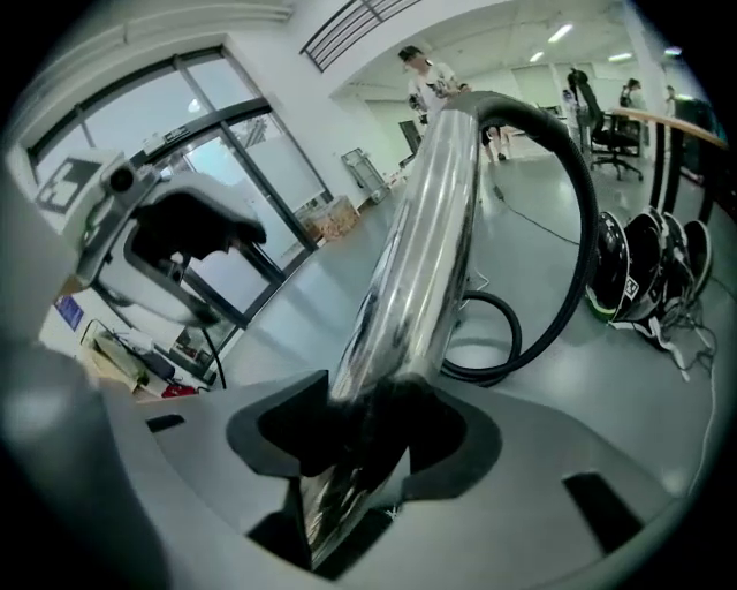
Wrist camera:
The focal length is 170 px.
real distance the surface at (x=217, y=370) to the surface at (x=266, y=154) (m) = 3.2
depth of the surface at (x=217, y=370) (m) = 1.7
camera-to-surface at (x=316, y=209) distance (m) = 2.9
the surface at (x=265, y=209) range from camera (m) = 2.3
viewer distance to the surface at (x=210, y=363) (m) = 1.7
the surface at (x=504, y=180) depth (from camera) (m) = 1.5
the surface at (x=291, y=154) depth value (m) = 2.4
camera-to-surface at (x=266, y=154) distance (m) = 2.1
